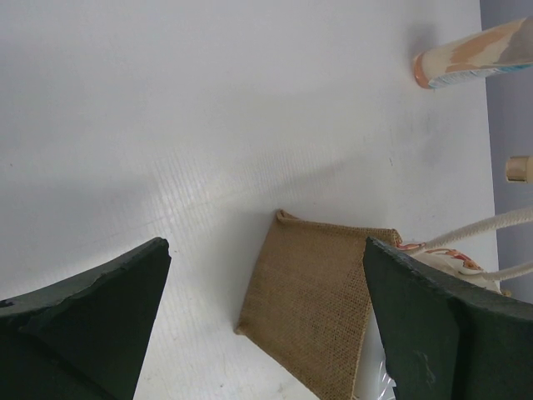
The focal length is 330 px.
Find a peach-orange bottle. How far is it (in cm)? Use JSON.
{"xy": [502, 49], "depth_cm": 37.9}
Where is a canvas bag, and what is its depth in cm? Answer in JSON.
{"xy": [306, 312], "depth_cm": 27.4}
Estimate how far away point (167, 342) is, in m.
0.306
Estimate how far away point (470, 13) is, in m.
0.542
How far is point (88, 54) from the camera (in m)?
0.253
